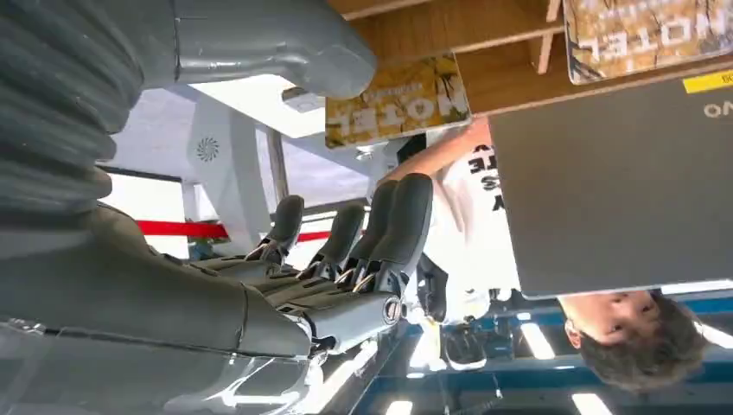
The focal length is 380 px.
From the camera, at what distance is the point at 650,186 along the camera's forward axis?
25.6 centimetres

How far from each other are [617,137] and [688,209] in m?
0.066

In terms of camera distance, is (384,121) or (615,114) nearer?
(384,121)

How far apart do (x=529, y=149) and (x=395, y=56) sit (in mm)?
183

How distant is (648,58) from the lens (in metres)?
0.130

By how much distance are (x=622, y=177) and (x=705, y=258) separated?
71 millimetres

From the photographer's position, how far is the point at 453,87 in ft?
0.430

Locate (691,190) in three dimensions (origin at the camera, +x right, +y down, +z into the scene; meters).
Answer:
(0.218, -0.013, 0.250)

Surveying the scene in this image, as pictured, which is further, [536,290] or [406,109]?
[536,290]

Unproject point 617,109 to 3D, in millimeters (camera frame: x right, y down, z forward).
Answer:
(181, -73, 267)

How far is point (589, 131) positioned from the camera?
269 mm

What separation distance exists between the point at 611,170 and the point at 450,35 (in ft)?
0.654

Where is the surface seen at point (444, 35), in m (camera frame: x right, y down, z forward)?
(0.027, -0.061, 0.129)

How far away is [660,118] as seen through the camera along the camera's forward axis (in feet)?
0.854

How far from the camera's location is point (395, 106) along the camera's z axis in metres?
0.133

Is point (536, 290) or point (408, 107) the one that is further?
point (536, 290)

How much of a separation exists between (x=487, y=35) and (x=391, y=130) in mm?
46

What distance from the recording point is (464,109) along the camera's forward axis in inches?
5.04

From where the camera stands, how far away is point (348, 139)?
134mm

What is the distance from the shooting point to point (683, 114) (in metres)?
0.258
